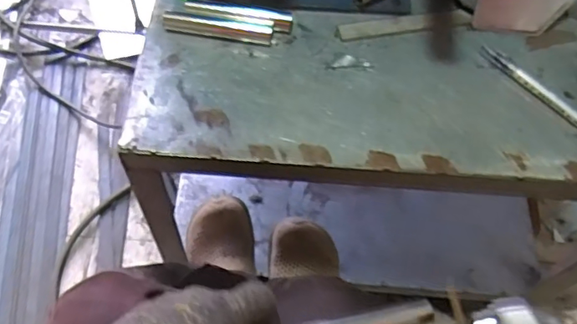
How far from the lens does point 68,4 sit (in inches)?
52.21

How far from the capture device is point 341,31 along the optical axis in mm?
632

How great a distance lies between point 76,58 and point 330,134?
892 millimetres

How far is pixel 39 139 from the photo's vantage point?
3.725 ft

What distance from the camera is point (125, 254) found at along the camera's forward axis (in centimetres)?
104.8

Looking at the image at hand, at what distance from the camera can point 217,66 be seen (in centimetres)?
60.3

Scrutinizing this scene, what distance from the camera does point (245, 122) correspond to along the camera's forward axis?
57.4 centimetres

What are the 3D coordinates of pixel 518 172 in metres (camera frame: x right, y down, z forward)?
(0.225, 0.010, 0.563)

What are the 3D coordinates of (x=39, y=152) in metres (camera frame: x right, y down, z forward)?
(-0.534, -0.020, 1.125)

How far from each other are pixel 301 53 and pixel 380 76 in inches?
3.59

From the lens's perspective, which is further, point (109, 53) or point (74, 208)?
point (109, 53)

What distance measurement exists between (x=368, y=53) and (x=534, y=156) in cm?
20.0

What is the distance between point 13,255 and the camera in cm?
102.9

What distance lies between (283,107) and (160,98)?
13.5 cm

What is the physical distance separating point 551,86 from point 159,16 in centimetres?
44.2

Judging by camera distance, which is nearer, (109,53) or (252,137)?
(252,137)

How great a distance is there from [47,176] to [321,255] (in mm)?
620

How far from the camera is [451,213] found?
0.97 m

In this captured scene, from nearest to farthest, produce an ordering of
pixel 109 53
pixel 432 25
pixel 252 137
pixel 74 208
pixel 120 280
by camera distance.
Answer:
pixel 120 280 → pixel 252 137 → pixel 432 25 → pixel 74 208 → pixel 109 53

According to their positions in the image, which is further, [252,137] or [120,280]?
[252,137]

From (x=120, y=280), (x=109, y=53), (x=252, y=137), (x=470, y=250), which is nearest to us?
(x=120, y=280)

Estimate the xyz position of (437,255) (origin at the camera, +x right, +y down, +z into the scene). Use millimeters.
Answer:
(245, 154, 943)

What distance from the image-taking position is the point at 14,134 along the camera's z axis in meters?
1.12
